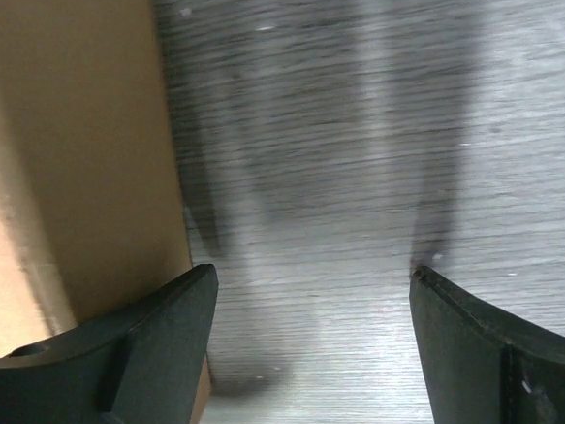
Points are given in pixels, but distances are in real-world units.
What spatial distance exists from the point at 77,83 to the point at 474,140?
0.103 m

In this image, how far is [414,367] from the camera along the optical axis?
0.171 metres

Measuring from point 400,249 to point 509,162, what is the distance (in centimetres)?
4.4

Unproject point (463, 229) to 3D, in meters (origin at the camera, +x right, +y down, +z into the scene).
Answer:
(0.059, 0.006, 0.132)

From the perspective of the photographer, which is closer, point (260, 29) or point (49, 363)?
point (49, 363)

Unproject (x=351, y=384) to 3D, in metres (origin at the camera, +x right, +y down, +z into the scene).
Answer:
(0.031, 0.078, 0.184)

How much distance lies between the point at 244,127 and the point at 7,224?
66mm

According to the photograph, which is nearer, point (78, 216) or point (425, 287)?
point (78, 216)

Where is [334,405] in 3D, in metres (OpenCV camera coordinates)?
(0.025, 0.092, 0.195)

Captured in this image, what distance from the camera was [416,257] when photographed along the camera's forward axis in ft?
0.464

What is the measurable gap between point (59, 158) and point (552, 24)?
12.0cm

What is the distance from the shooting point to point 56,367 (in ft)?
0.207

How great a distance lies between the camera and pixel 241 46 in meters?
0.117

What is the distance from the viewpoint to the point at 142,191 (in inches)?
4.88

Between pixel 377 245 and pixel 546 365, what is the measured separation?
8.5cm

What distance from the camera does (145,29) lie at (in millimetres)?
115

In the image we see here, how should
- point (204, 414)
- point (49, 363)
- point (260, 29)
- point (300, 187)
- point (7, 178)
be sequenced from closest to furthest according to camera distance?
point (49, 363) < point (7, 178) < point (260, 29) < point (300, 187) < point (204, 414)

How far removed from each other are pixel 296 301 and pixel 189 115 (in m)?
0.079

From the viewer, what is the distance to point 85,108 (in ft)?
0.330

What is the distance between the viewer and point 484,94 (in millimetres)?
110

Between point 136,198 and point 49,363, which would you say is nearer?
point 49,363

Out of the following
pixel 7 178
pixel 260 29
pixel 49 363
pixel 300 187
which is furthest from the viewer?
pixel 300 187

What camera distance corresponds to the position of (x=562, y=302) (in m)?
0.139
